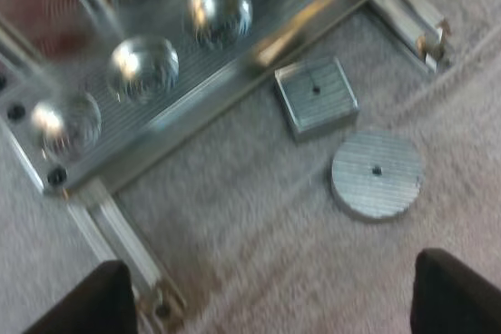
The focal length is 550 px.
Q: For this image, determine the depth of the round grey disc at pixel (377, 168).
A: 30.6 centimetres
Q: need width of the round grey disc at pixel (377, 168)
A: 4.8 centimetres
